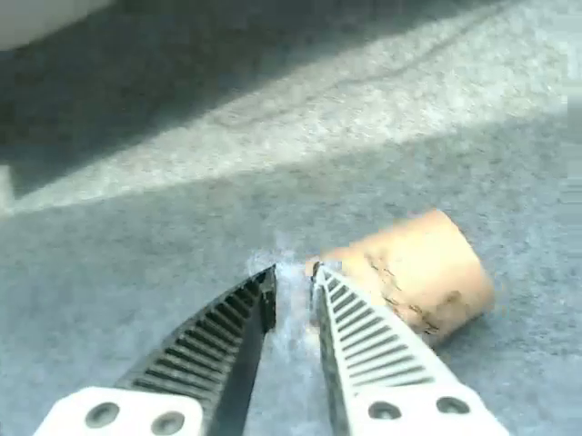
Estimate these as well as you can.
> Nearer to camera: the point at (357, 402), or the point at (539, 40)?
point at (357, 402)
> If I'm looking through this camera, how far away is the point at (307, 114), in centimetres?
25.8
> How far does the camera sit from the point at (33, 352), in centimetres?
33.2
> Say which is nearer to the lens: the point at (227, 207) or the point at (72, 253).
point at (227, 207)
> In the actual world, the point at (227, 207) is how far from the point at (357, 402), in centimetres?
21.1
